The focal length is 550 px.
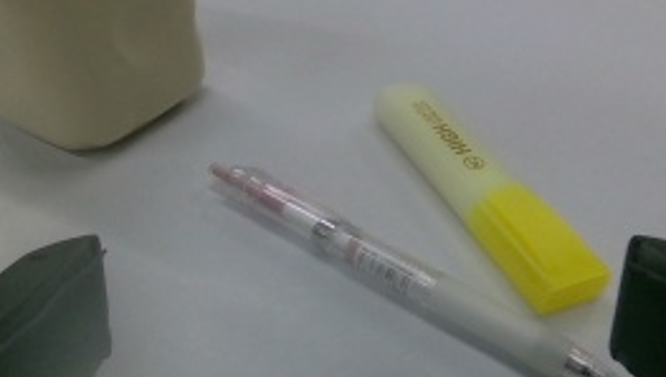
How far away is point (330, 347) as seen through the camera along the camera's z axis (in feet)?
0.498

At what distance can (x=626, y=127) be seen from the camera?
0.237 m

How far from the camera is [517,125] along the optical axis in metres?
0.238

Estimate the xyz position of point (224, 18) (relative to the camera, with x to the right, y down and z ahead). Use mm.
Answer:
(-64, -100, 327)

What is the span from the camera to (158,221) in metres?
0.191

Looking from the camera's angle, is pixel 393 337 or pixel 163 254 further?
pixel 163 254

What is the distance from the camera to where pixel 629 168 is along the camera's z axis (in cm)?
21.5

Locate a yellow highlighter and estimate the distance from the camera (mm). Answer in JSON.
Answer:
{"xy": [490, 193], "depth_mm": 182}

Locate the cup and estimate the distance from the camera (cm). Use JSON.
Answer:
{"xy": [64, 18], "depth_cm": 18.3}

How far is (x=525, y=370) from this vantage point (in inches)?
5.77

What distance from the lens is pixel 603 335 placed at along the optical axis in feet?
0.510

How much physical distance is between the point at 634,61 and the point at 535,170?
11.4 cm

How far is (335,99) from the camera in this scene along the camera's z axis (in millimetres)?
255

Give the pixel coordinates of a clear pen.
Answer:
(406, 279)

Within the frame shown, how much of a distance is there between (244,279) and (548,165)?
0.125m

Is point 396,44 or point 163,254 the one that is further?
point 396,44

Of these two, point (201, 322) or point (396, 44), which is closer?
point (201, 322)

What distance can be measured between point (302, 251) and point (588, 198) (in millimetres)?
105

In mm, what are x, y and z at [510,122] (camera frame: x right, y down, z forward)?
(75, -28, 240)

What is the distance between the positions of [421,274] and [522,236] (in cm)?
3.3
